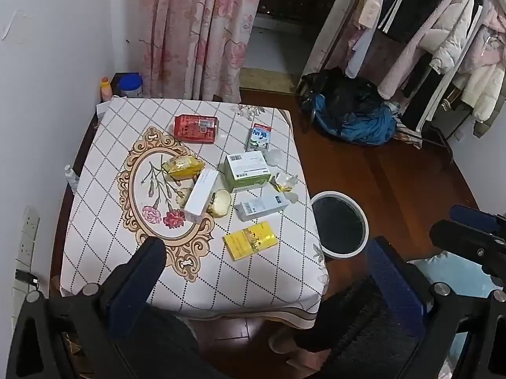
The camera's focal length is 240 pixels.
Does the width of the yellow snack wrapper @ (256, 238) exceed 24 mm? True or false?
True
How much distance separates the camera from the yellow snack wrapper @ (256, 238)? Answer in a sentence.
From the viewpoint of this photo, the yellow snack wrapper @ (256, 238) is 467 mm away.
